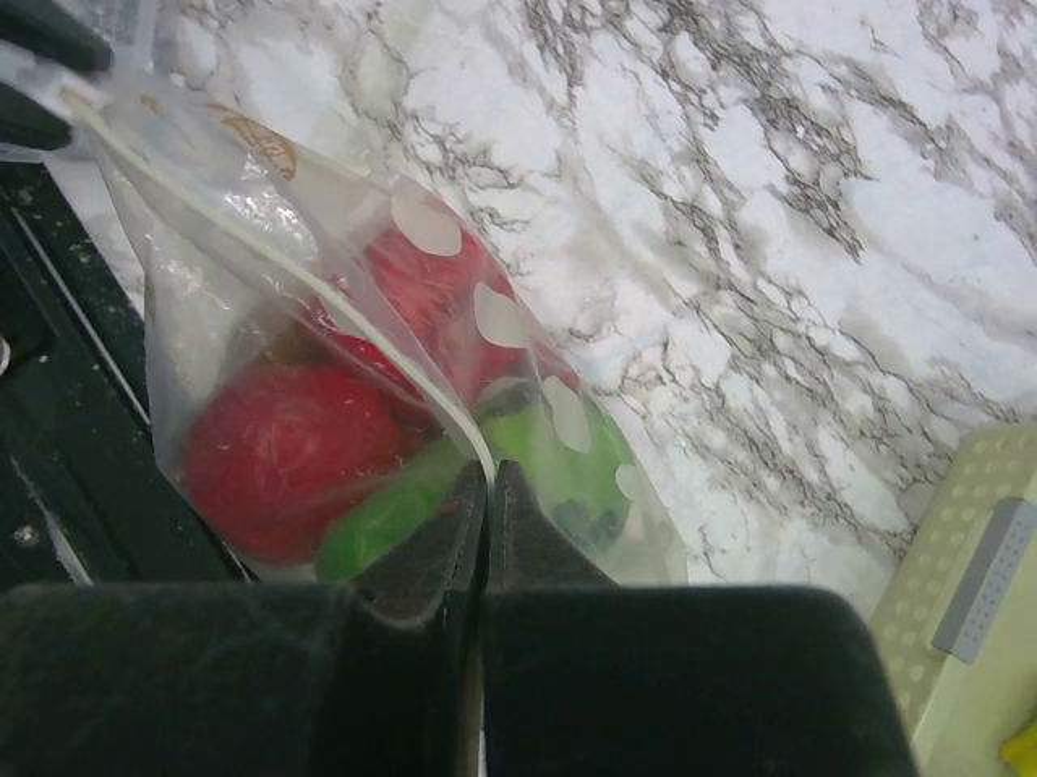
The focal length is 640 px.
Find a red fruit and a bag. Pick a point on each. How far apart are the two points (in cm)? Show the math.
Red fruit: at (294, 444), depth: about 20.0 cm
Bag: at (347, 348), depth: about 20.3 cm
Offset in the image plane: about 3.4 cm
Depth offset = 20.3 - 20.0 = 0.3 cm
Total distance = sqrt(offset in the image plane^2 + depth offset^2) = sqrt(3.4^2 + 0.3^2) = 3.4 cm
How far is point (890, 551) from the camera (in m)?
0.37
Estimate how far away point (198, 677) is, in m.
0.03
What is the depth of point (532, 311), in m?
0.37
